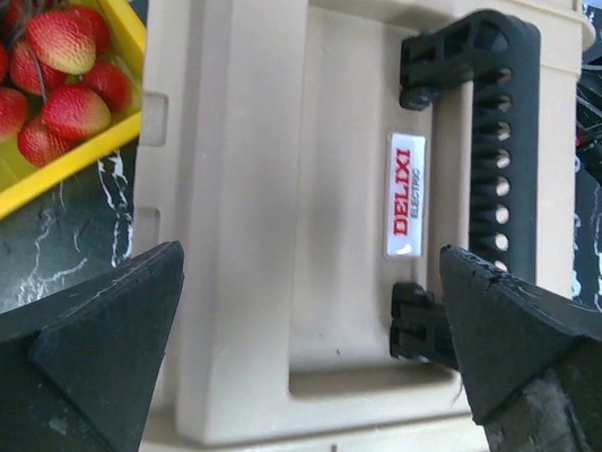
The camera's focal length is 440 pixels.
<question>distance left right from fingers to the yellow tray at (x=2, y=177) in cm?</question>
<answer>left by 22.4 centimeters</answer>
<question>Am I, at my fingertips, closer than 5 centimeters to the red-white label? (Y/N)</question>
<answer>N</answer>
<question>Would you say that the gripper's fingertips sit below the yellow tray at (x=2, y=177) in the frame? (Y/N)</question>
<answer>Y</answer>
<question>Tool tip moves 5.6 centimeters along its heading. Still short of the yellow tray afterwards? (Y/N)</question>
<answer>Y</answer>
